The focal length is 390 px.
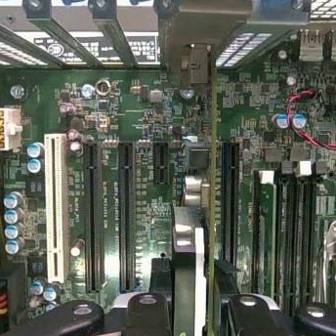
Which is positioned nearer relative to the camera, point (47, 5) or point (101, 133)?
point (47, 5)

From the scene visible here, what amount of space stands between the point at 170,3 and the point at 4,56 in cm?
10.5

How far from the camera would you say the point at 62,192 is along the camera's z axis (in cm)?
22.2

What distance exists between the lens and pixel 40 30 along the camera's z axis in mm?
134

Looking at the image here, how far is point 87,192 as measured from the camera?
231 mm

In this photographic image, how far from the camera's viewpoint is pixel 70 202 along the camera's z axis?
9.12 inches

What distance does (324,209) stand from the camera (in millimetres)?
235

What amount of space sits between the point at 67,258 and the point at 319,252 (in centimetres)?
15.2

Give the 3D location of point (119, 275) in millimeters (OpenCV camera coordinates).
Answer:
(-29, 66, 238)

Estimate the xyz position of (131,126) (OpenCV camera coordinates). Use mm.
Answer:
(-22, -25, 229)

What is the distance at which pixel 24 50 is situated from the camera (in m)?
0.17

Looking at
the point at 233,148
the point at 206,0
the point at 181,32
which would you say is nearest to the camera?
the point at 206,0

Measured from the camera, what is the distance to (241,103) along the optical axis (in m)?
0.23

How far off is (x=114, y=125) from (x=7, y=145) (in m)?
0.06

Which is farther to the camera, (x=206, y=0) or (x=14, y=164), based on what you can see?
(x=14, y=164)

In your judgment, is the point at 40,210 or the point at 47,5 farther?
the point at 40,210

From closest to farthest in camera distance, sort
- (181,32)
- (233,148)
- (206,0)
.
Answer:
(206,0)
(181,32)
(233,148)

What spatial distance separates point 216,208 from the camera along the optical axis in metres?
0.23

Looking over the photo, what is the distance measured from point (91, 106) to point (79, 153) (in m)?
0.03

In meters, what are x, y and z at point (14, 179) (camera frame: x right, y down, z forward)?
(-0.091, 0.007, 0.229)

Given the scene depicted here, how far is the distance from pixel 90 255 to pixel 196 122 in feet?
0.34

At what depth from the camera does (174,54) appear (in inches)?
6.50

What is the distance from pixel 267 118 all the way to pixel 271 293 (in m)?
0.11
